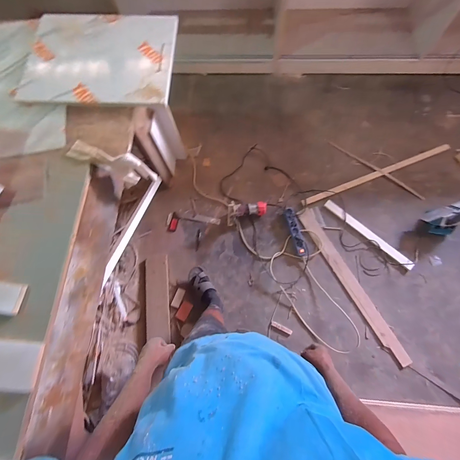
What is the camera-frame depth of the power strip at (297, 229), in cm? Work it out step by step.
Edges: (287, 207), (304, 257)
Real size across the view ≈ 31.5 cm
Size in the image = √((304 − 287)² + (257 − 207)²) = 53 px
Focal length ≈ 250 px
Distance from the camera = focal length × real size / size in the image = 250 × 31.5 / 53 = 148.6 cm
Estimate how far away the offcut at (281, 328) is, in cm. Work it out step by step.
Edges: (270, 322), (291, 333)
Real size across the view ≈ 13.2 cm
Size in the image = √((291 − 270)² + (333 − 322)²) = 24 px
Distance from the camera = focal length × real size / size in the image = 250 × 13.2 / 24 = 137.5 cm
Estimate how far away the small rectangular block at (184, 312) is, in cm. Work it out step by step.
Edges: (189, 301), (179, 320)
Real size across the view ≈ 12.5 cm
Size in the image = √((189 − 179)² + (320 − 301)²) = 21 px
Distance from the camera = focal length × real size / size in the image = 250 × 12.5 / 21 = 148.8 cm
